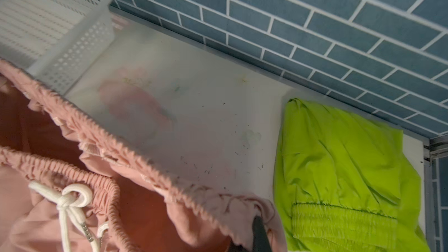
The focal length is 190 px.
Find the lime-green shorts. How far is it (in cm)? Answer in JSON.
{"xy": [346, 179], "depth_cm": 35.3}
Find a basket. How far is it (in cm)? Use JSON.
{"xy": [43, 18], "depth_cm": 44.5}
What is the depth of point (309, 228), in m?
0.312
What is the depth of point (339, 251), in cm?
33.6
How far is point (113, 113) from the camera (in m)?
0.385
